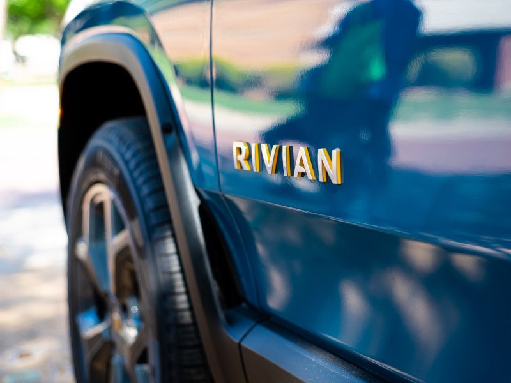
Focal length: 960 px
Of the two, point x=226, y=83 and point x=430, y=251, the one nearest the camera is point x=430, y=251.
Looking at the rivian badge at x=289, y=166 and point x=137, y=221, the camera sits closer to the rivian badge at x=289, y=166.
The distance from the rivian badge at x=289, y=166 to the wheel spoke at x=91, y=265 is 0.74 metres.
